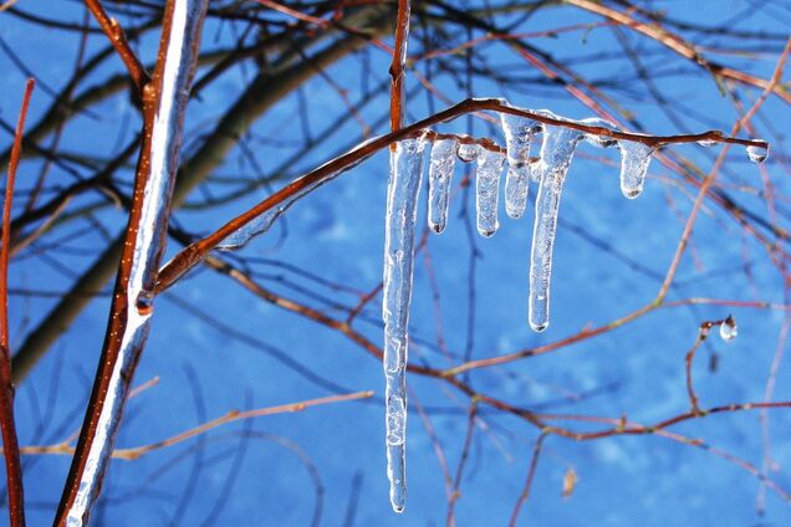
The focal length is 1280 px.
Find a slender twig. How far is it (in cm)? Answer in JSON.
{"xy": [391, 138], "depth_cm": 33.8}
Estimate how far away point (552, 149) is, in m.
0.387
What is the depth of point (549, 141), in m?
0.384
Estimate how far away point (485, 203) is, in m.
0.432
